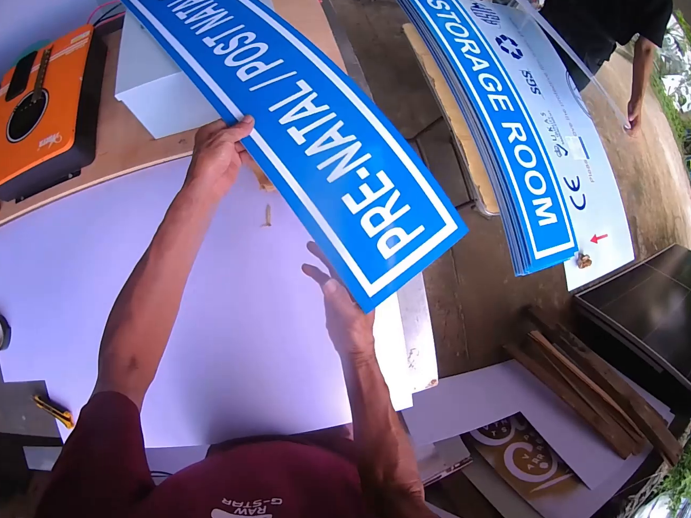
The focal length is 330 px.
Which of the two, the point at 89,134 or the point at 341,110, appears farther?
the point at 89,134

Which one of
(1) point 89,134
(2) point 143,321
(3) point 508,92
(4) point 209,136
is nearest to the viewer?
(2) point 143,321

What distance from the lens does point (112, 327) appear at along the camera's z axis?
11.48 inches

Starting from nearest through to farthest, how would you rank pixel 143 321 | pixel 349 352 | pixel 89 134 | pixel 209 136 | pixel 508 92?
pixel 143 321
pixel 209 136
pixel 349 352
pixel 89 134
pixel 508 92

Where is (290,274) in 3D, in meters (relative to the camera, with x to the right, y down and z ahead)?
(-0.103, 0.028, 0.600)

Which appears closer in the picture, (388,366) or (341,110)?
(341,110)

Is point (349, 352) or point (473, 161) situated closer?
point (349, 352)

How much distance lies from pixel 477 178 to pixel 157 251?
0.679 metres

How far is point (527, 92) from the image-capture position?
0.803m

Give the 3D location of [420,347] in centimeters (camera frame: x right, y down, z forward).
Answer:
(16.0, 18.0, 65.3)

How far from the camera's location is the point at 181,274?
0.349m

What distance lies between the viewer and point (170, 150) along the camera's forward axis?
59.1 cm

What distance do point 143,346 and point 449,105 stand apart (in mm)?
816

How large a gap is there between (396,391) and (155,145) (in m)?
0.721

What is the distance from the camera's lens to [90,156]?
1.756 ft

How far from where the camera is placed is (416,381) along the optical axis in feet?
2.101

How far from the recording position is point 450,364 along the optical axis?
1.397 metres

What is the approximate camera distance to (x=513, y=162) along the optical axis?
0.679 m

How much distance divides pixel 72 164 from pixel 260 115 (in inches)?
19.01

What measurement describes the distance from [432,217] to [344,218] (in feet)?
0.417

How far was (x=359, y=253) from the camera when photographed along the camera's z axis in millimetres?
416

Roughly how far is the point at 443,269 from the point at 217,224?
43.72 inches

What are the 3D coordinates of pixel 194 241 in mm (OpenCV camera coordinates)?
(-179, -23, 358)
